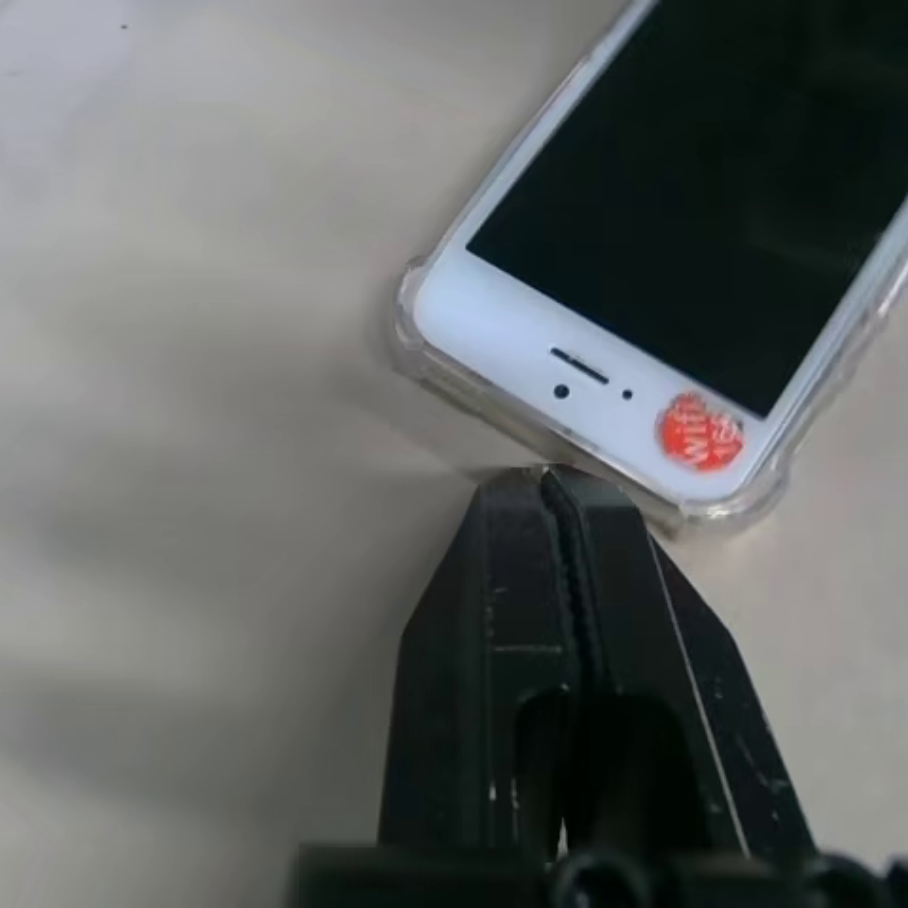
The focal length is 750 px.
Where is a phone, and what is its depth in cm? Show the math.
Pixel: (666, 265)
Opposite edges: (577, 66), (896, 286)
Size in the image = √((896 - 577)² + (286 - 66)²) = 388 px
Actual size ≈ 5.8 cm
Distance = focal length × actual size / size in the image = 750 × 5.8 / 388 = 11.2 cm
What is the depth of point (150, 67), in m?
0.131
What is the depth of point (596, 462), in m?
0.099
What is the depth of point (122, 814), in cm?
9.2
